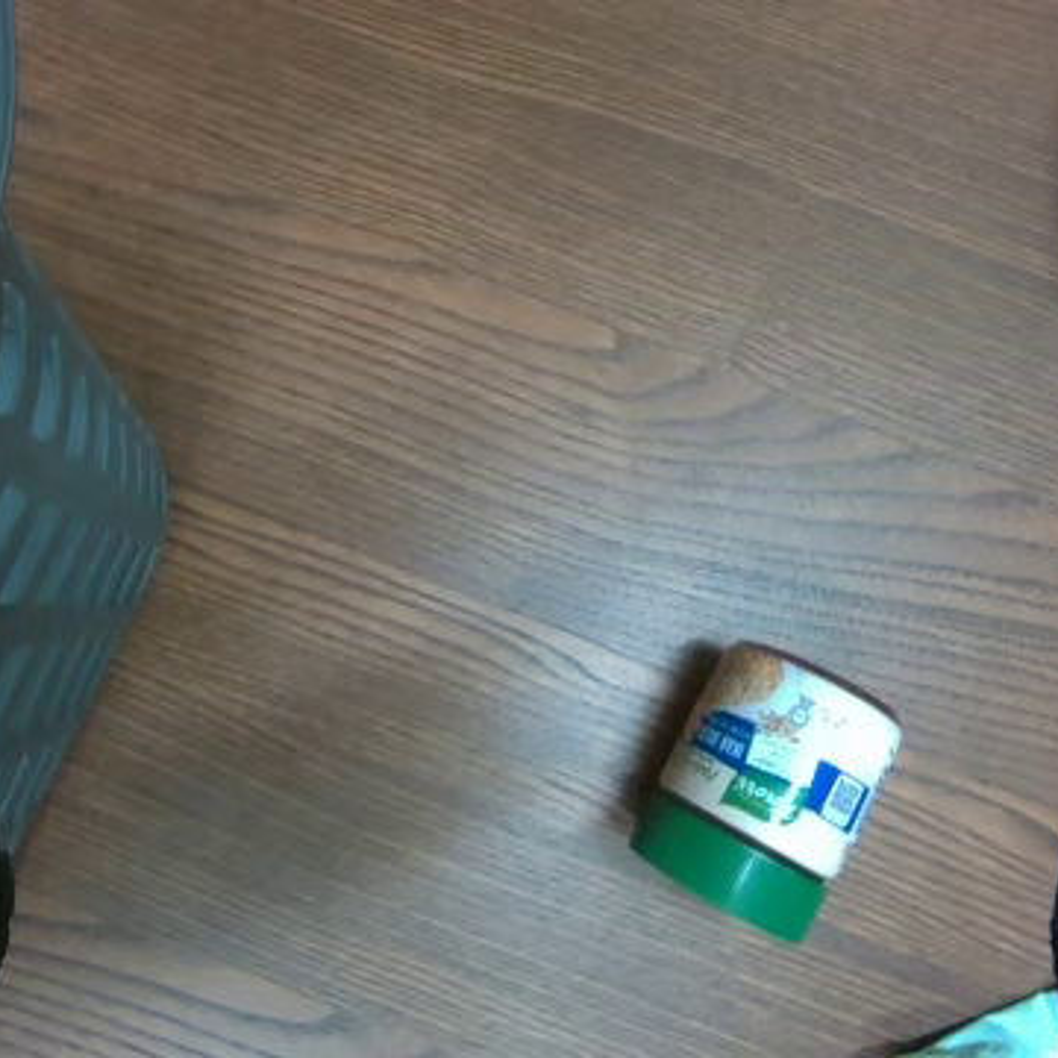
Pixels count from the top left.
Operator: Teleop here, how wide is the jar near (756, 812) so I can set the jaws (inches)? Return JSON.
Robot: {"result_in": 2.5}
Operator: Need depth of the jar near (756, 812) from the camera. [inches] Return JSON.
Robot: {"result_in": 12.1}
